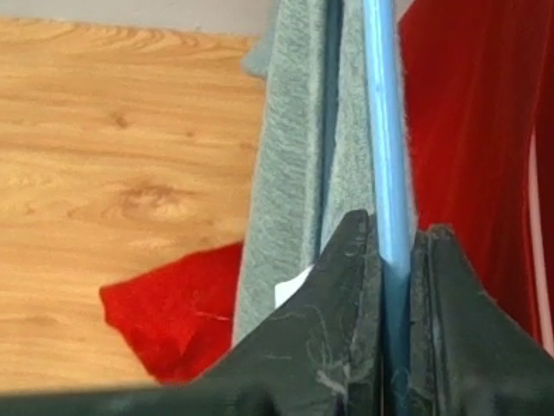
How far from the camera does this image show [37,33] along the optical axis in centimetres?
77.0

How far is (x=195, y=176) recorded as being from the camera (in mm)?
700

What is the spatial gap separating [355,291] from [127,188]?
1.982 feet

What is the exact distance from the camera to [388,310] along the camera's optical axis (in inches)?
4.13

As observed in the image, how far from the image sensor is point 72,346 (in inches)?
25.70

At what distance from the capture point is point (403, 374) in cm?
9.4

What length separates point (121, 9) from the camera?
0.75 meters

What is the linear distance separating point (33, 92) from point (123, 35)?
8.4cm

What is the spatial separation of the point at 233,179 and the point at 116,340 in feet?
0.47

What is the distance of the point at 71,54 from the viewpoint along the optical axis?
2.485 feet

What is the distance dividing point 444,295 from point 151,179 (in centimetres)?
60.6

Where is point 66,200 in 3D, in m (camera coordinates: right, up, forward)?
(-0.151, 0.007, 0.702)

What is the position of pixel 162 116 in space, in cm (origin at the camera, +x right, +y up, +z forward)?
(-8.6, 7.3, 72.6)

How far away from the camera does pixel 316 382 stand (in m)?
0.09

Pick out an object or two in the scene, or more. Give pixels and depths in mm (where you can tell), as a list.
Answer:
- grey t-shirt (306,58)
- red t-shirt (534,58): 274 mm
